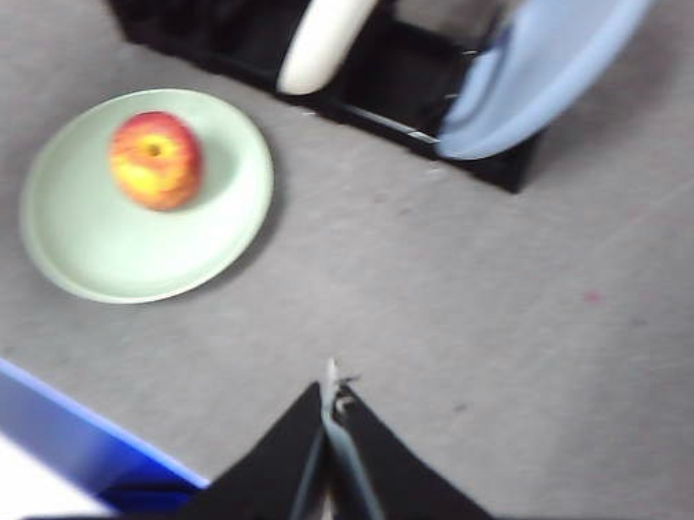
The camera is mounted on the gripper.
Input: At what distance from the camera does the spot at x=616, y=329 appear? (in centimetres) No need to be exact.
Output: About 47 centimetres
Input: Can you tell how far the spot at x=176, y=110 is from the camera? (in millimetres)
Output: About 542 millimetres
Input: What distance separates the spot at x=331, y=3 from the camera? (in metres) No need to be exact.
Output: About 0.41 metres
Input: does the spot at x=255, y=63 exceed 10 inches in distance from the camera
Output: Yes
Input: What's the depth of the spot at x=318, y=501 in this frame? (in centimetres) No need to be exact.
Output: About 11 centimetres
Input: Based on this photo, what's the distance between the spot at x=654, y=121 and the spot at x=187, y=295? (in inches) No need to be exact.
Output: About 16 inches
